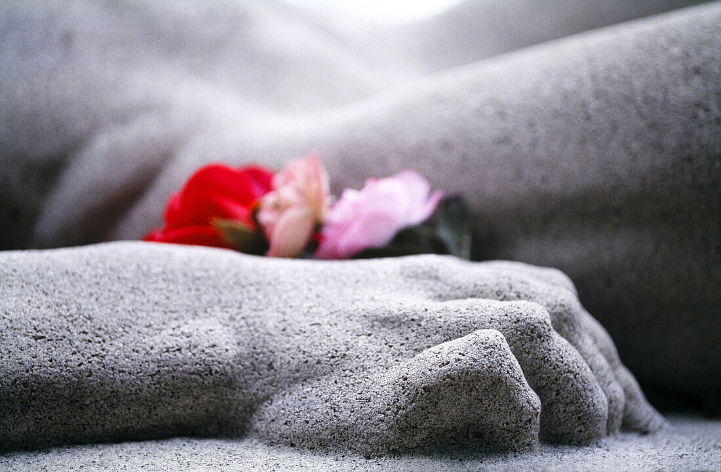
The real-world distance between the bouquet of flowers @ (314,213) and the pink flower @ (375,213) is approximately 3.2 centimeters.
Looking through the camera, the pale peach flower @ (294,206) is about 30.1 centimeters away.
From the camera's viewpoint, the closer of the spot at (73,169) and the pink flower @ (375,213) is the pink flower @ (375,213).
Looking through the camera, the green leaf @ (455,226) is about 32.8 centimeters away.
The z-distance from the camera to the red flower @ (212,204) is 31.0 centimeters.
